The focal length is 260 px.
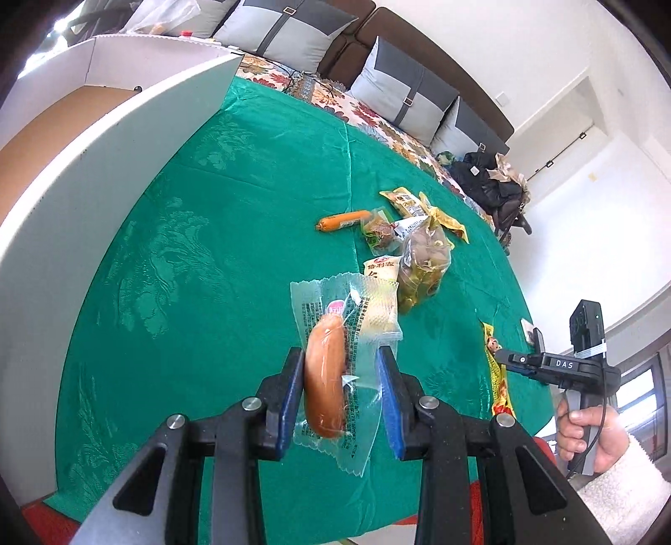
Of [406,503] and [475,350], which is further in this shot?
[475,350]

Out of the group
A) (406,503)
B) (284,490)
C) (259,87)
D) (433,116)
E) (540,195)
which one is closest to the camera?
(284,490)

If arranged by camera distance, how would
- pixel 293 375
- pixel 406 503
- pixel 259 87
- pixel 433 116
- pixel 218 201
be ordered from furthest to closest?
pixel 433 116
pixel 259 87
pixel 218 201
pixel 406 503
pixel 293 375

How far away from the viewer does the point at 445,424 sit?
64mm

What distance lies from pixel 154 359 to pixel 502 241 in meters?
1.67

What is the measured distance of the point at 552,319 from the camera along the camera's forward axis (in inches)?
62.72

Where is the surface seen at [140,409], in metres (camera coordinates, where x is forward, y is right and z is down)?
(0.113, -0.125, 0.076)

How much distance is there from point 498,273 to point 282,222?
60.4 cm

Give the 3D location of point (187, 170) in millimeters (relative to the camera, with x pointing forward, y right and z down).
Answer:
(221, -161, -125)

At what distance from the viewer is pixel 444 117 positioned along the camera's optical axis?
1.23 metres

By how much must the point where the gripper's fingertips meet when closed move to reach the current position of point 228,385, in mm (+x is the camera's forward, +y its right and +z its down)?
(26, -75, 32)

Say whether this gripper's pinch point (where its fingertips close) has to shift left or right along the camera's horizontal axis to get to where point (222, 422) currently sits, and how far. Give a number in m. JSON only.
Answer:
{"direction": "left", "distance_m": 0.035}

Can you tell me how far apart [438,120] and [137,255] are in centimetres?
155.3

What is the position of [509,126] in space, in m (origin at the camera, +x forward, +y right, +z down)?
(1.281, 1.235, -1.163)

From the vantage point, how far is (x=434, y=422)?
66 millimetres

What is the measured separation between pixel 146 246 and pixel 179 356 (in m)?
0.09

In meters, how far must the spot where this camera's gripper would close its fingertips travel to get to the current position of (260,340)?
0.08

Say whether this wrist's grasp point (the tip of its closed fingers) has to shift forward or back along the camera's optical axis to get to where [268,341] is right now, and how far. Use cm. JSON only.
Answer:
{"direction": "forward", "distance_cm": 6.0}

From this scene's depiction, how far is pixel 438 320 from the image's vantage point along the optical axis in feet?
1.07

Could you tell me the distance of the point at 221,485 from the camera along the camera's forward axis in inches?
1.65

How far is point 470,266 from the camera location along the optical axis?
0.49 meters

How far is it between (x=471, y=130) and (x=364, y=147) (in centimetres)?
123.0

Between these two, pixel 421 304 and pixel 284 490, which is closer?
pixel 284 490

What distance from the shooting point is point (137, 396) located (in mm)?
116

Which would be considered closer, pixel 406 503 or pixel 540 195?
pixel 406 503

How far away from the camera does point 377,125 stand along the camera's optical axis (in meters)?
0.94

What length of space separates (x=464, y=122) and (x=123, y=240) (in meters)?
1.69
